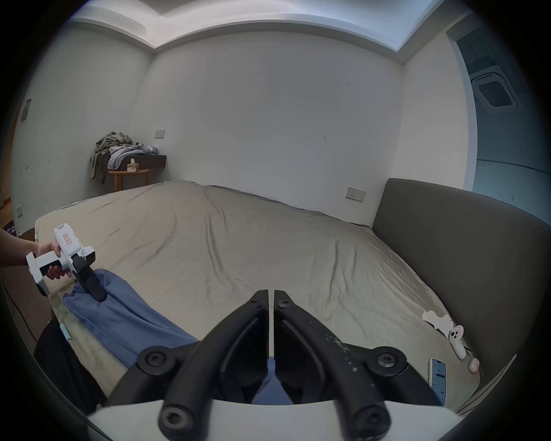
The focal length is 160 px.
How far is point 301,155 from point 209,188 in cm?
87.5

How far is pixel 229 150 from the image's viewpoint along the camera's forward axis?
1.40m

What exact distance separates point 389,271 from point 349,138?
1.11 metres

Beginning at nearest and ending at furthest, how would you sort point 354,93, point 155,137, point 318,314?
point 318,314 < point 354,93 < point 155,137

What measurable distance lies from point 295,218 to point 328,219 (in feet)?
1.14

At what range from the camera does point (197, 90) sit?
122.9cm

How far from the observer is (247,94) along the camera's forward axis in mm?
1208

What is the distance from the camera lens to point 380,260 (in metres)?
0.74

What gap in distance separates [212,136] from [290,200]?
38.62 inches

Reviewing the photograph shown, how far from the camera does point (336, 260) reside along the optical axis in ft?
2.16

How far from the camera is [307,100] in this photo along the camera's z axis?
3.798ft

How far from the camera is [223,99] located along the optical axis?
49.01 inches

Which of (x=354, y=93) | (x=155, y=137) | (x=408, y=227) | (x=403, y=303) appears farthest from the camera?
(x=155, y=137)

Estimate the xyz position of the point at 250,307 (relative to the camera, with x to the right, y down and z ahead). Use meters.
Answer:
(-0.014, 0.049, 0.083)

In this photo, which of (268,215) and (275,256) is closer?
(275,256)

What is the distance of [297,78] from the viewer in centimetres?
109.6

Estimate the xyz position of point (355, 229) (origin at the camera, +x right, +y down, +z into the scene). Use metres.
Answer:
(0.636, 0.070, 1.202)

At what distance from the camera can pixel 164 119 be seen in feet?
4.47

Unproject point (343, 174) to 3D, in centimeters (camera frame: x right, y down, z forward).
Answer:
(59.1, -40.5, 130.4)

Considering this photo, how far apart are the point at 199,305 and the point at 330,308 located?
0.34 m

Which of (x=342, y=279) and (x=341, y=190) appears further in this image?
(x=341, y=190)

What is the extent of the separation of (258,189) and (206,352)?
1467 mm
